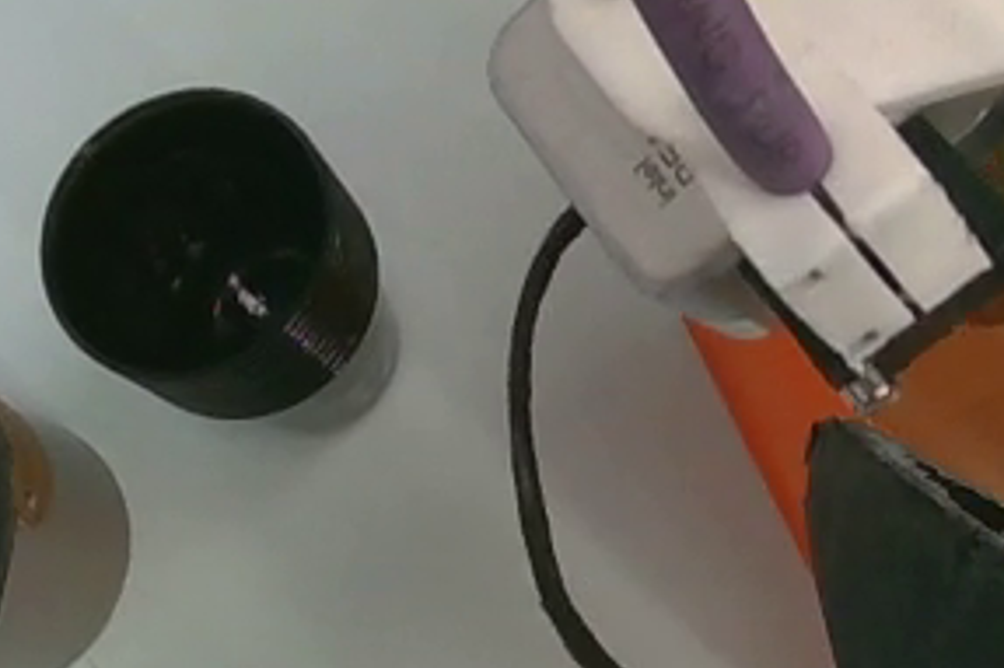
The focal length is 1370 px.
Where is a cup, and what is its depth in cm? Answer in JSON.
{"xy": [208, 250], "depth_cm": 46.2}
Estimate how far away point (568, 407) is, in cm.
49.9
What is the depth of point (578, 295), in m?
0.511
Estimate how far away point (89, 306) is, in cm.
40.9
